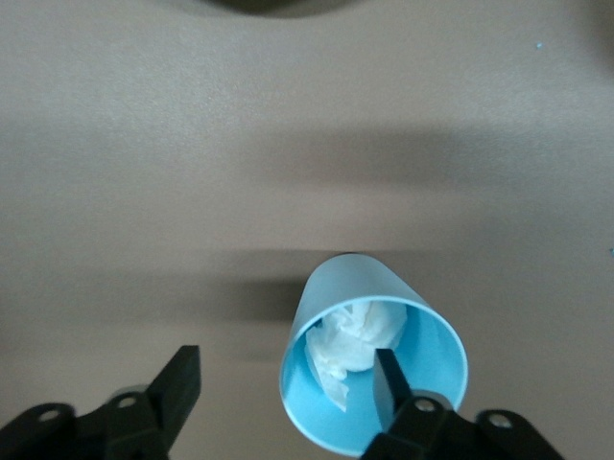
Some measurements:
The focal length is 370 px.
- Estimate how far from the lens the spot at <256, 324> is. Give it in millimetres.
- About 234 millimetres
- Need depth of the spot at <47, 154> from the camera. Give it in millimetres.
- About 203 millimetres
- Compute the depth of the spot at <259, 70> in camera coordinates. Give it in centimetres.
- About 19 centimetres
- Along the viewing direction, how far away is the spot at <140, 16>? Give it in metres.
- About 0.19 metres
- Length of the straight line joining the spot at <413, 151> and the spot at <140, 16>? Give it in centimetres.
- About 16 centimetres
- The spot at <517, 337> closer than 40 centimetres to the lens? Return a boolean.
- True
